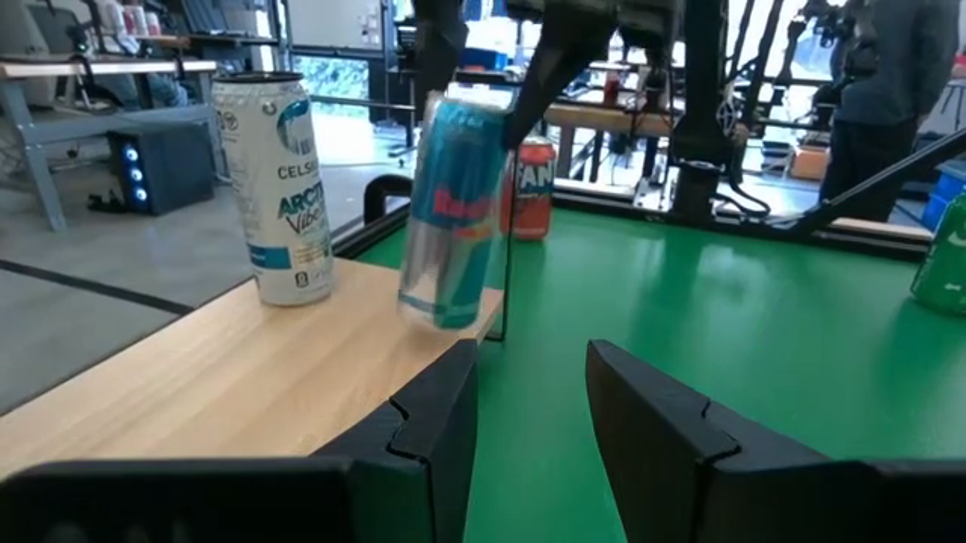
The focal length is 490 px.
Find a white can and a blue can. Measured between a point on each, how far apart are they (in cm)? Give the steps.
White can: pixel (284, 187), depth ≈ 32.4 cm
Blue can: pixel (450, 213), depth ≈ 28.3 cm
Gap across the image ≈ 11.6 cm
Depth gap = 32.4 - 28.3 = 4.1 cm
Straight-line distance = sqrt(gap across the image^2 + depth gap^2) = sqrt(11.6^2 + 4.1^2) = 12.3 cm
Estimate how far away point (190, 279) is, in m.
2.50
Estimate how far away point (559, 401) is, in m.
0.36
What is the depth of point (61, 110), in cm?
320.2
